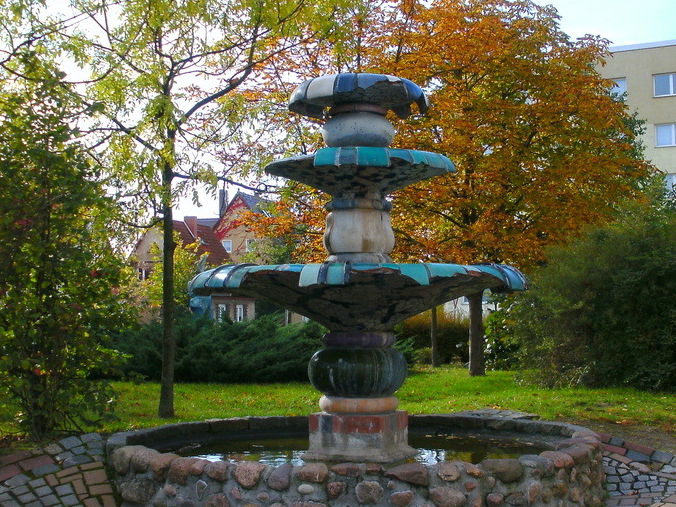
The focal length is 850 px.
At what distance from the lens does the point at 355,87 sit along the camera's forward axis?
7.04 m

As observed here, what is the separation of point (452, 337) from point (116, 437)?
17.9 m

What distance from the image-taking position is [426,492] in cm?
608

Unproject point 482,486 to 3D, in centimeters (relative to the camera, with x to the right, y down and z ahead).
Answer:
(106, 171, 620)

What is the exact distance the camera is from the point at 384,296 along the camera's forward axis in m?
6.68

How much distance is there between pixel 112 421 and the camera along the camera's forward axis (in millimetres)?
8885

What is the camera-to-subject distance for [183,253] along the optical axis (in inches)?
1051

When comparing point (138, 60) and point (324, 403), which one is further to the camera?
point (138, 60)

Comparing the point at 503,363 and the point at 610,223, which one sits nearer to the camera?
the point at 610,223

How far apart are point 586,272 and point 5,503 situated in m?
10.3

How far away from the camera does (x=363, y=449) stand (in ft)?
22.8

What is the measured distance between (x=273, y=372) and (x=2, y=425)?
31.2 feet

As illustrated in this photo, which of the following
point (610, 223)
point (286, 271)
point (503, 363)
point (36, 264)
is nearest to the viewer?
point (286, 271)

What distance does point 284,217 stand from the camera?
15438 millimetres

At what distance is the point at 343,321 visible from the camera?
7144mm

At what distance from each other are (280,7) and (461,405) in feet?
20.8

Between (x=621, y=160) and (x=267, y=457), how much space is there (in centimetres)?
1014

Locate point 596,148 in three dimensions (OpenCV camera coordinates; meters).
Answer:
(4.80, -1.95, 15.68)

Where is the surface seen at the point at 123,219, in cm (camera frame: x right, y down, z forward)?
(-260, -41, 1057)

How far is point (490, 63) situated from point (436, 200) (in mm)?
2619

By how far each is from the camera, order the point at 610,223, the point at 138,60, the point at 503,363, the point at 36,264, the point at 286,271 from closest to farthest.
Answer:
the point at 286,271, the point at 36,264, the point at 138,60, the point at 610,223, the point at 503,363

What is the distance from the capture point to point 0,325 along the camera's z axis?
7.92 meters

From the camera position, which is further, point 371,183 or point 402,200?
point 402,200
